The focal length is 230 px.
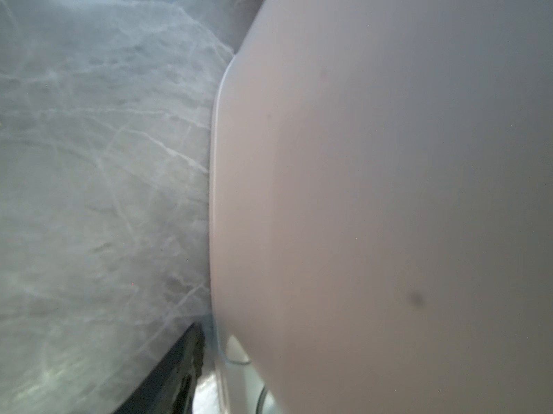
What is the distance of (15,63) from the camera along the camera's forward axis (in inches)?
2.95

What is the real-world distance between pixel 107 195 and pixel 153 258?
0.091ft

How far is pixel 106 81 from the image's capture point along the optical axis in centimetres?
8.5

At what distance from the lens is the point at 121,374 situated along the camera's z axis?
8.8 centimetres

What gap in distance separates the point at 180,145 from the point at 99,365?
83 mm

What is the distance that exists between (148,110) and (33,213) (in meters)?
0.050

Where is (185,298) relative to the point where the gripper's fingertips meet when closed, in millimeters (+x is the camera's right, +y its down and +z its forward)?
(-38, -14, 1)

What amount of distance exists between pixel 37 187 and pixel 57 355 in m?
0.055

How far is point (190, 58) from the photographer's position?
0.315ft

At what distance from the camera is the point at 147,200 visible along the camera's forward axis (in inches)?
3.57

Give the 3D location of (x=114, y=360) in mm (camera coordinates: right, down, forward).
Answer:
(-60, 54, 87)

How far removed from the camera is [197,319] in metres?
0.099

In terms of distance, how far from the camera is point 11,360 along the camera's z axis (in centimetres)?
7.6

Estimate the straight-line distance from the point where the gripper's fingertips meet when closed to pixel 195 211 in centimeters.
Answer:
5.9

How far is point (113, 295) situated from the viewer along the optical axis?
8.7cm

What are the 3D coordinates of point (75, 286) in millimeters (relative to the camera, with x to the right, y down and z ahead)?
(-71, 26, 82)

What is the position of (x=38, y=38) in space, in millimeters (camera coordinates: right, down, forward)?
(-80, -53, 77)

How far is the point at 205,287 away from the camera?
0.100m

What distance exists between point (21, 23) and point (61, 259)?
7.4 centimetres

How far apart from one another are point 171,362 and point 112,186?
2.40 inches

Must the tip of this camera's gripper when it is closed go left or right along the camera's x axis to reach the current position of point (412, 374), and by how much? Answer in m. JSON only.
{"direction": "right", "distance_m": 0.028}
